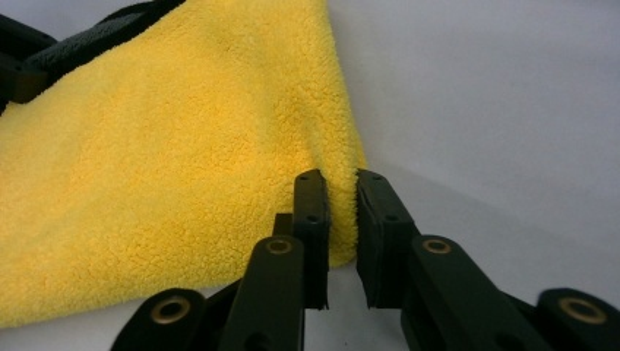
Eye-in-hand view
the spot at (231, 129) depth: 5 inches
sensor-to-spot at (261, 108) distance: 5 inches
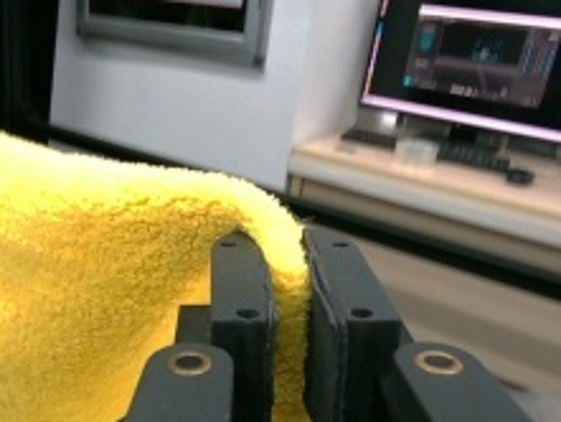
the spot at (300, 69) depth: 52 inches
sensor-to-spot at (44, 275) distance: 5 inches
